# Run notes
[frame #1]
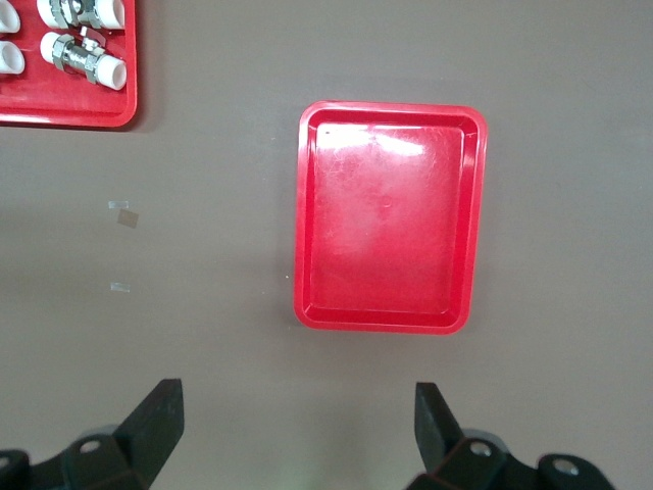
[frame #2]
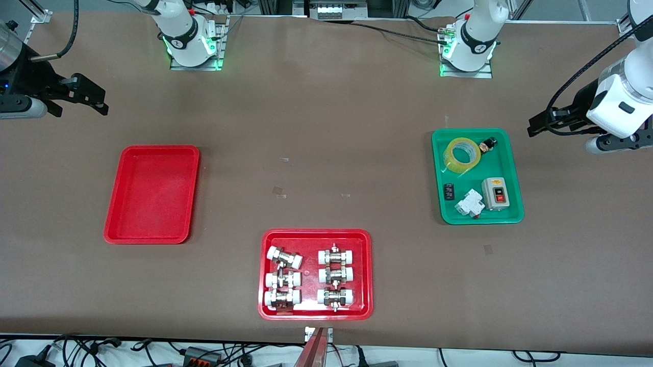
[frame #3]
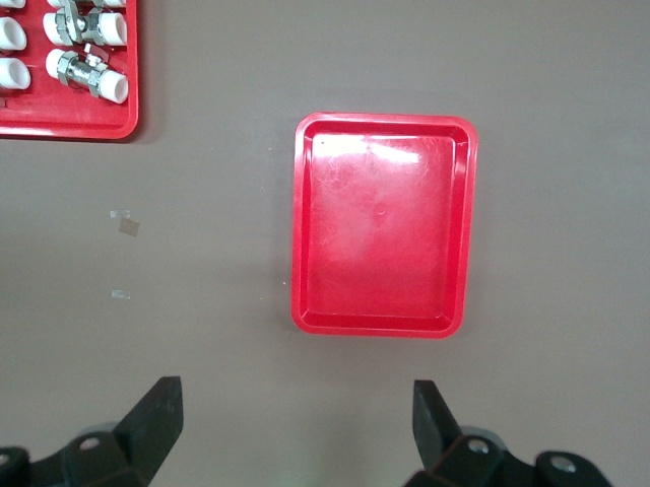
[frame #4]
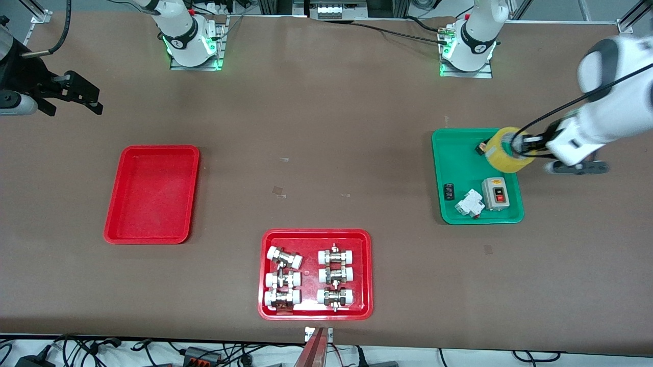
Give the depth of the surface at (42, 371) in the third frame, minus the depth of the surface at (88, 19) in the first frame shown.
5.5 inches.
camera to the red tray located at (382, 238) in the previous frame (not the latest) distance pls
Roughly 24.2 inches.
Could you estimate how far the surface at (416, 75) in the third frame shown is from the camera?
Roughly 22.9 inches.
